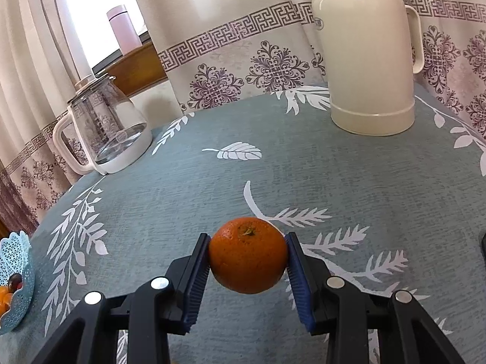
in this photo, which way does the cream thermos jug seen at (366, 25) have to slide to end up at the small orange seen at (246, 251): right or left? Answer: left
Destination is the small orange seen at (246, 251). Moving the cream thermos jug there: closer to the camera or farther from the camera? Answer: closer
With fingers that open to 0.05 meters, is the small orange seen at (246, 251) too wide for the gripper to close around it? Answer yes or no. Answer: no
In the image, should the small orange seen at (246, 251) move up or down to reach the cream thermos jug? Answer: up
